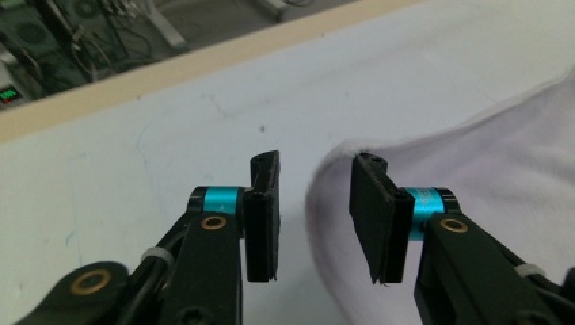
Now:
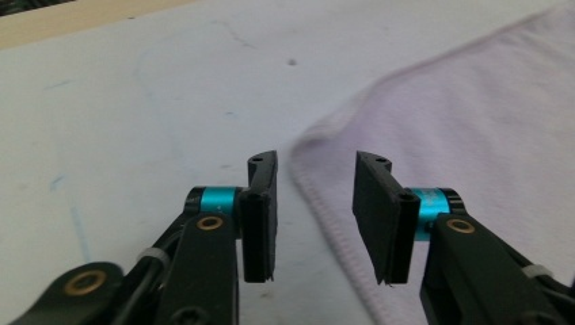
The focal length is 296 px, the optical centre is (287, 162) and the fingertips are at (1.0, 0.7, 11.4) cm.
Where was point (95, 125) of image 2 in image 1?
[104, 189]
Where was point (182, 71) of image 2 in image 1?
[174, 140]
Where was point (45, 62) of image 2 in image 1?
[71, 137]
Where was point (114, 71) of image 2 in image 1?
[122, 142]
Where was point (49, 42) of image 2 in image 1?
[76, 120]
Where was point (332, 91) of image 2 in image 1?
[296, 152]
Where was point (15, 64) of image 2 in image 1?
[50, 140]
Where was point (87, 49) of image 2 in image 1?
[103, 125]
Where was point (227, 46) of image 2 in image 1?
[210, 117]
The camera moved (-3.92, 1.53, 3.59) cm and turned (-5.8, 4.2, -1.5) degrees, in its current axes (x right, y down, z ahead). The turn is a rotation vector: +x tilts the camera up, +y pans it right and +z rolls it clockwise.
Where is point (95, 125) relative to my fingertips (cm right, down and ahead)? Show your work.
Same point in image 1: (104, 189)
Lens distortion: small
Corrected for the turn = (104, 189) rotated by (5.8, -4.2, 1.5) degrees = (73, 154)
Parallax in y = 154 − 125 = 29 px
Pixels from centre = 154 − 162 = -8 px
Depth = (focal length × move down − pixels from centre × move ahead) / parallax = (296 × 1.53 − (-8) × 3.59) / 29 = (452.88 − (-28.72)) / 29 = 481.6 / 29 = 16.6 cm
Right of the camera = (x − centre x) × depth / focal length = (95 − 287) × 16.6 / 296 = -10.8 cm
Down from the camera = (y − centre y) × depth / focal length = (125 − 162) × 16.6 / 296 = -2.1 cm
Offset = (right, down, depth) − fingertips = (-10.8, -2.1, 16.6) − (1.0, 0.7, 11.4) = (-11.8, -2.8, 5.2) cm
Between the fingers? no
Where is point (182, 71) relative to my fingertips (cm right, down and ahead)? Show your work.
Same point in image 1: (174, 140)
Lens distortion: small
Corrected for the turn = (174, 140) rotated by (5.8, -4.2, 1.5) degrees = (148, 105)
Parallax in x = 148 − 182 = -34 px
Pixels from centre = 148 − 287 = -139 px
Depth = (focal length × move right − pixels from centre × move ahead) / parallax = (296 × (-3.92) − (-139) × 3.59) / (-34) = (-1160.32 − (-499.01)) / (-34) = -661.31 / (-34) = 19.5 cm
Right of the camera ≈ -7.0 cm
Down from the camera ≈ -6.1 cm
Offset = (right, down, depth) − fingertips = (-7.0, -6.1, 19.5) − (1.0, 0.7, 11.4) = (-8.0, -6.8, 8.1) cm
Between the fingers? no
